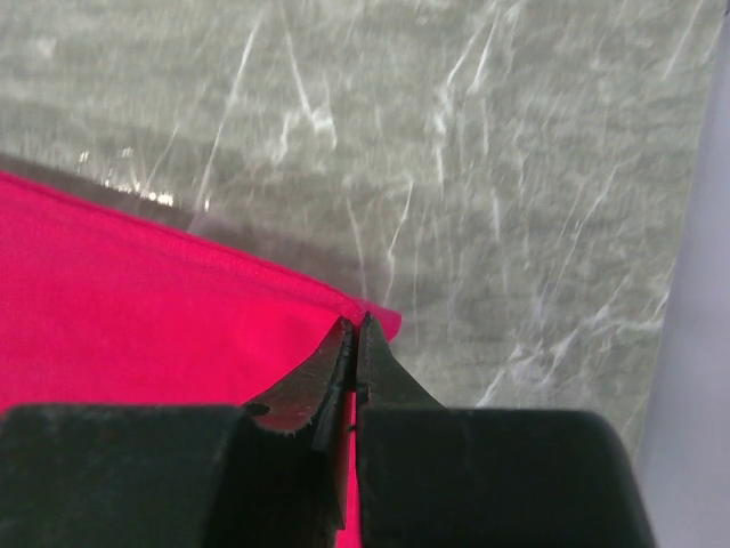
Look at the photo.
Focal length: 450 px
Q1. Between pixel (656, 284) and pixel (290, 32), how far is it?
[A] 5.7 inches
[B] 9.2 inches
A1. [B]

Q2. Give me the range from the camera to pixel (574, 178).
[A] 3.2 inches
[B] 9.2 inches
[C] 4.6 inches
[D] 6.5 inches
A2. [B]

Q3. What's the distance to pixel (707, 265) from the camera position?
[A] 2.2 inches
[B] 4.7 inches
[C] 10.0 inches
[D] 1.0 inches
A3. [C]

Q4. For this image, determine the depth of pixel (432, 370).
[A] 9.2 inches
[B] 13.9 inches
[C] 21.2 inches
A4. [A]

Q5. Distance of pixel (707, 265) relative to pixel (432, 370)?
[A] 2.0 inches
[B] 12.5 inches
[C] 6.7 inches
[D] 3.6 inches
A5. [C]

